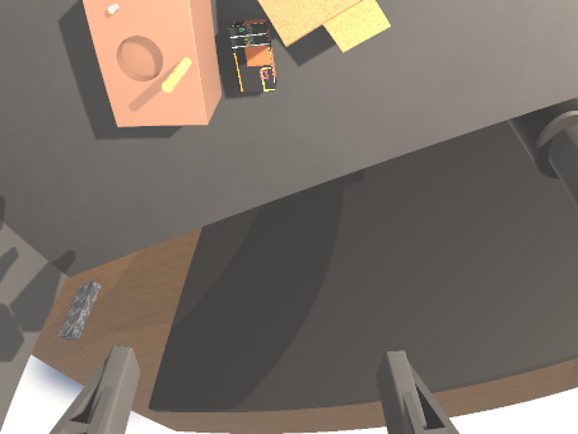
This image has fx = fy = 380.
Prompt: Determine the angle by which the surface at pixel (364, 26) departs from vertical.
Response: 90 degrees

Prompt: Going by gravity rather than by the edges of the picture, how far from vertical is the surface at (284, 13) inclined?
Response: 59 degrees

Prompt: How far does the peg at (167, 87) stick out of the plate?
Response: 0.045 m

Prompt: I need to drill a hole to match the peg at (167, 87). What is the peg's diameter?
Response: 0.009 m

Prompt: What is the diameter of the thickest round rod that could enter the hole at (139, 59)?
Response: 0.041 m

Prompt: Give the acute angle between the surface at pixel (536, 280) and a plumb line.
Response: 0 degrees

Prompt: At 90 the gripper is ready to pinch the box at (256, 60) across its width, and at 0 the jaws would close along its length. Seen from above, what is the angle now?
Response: 81 degrees

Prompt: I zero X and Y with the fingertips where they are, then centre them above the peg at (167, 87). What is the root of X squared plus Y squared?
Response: 0.090 m

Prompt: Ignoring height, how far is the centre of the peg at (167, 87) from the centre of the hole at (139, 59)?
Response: 0.040 m

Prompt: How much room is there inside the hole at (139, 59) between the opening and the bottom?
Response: 0.011 m

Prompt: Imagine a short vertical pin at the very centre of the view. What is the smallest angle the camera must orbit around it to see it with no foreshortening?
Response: 45 degrees

